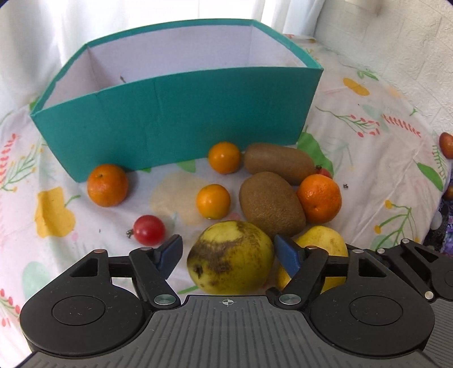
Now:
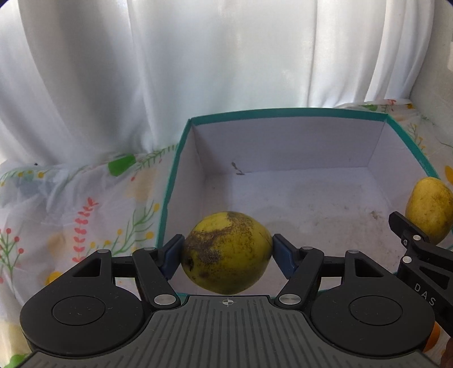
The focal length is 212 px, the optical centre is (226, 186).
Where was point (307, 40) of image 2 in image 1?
out of view
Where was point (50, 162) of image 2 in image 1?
out of view
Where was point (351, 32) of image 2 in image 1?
out of view
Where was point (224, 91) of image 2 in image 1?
[121, 31]
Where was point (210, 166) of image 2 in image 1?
[104, 82]
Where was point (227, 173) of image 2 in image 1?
hidden
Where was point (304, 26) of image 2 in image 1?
out of view
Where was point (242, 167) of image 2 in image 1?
[129, 79]
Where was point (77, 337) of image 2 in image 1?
on the gripper
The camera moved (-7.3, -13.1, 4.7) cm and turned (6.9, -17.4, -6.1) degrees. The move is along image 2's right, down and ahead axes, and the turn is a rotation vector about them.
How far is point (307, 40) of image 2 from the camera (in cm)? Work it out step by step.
Match in image 1: out of view, so can't triangulate
Estimated depth ≈ 29.2 cm
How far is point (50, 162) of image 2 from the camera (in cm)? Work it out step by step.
Match in image 1: out of view, so can't triangulate
Estimated depth ≈ 33.5 cm
